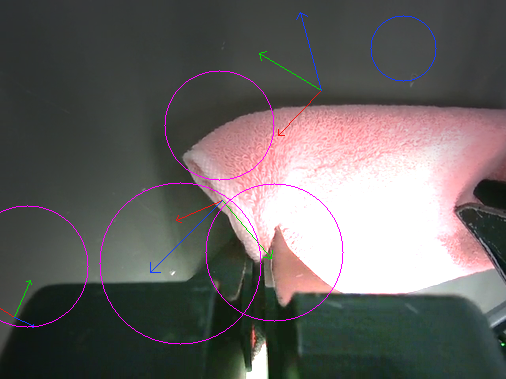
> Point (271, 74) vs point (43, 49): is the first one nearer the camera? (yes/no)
no
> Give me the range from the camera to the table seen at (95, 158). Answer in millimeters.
103 mm
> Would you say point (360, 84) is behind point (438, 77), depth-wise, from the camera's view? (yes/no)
no
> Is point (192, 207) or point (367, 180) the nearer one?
point (192, 207)
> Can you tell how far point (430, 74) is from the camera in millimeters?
158 mm
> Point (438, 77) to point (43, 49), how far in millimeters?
178 mm
